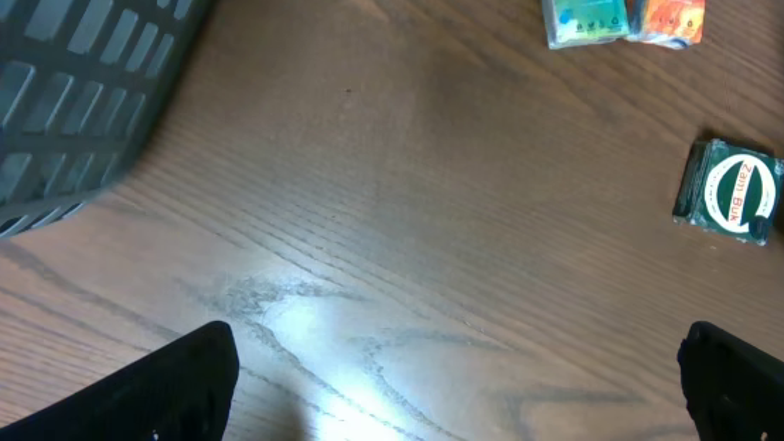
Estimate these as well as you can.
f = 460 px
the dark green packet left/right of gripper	Right
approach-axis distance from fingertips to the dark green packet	22 cm
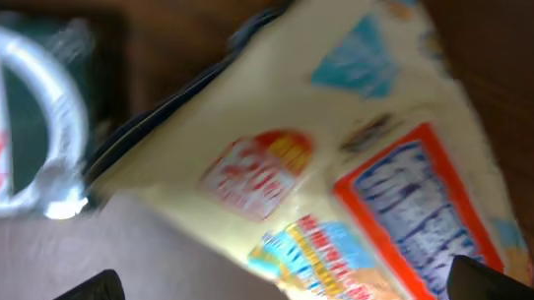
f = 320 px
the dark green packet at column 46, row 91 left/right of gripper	Left
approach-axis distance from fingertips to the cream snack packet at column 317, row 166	3 cm
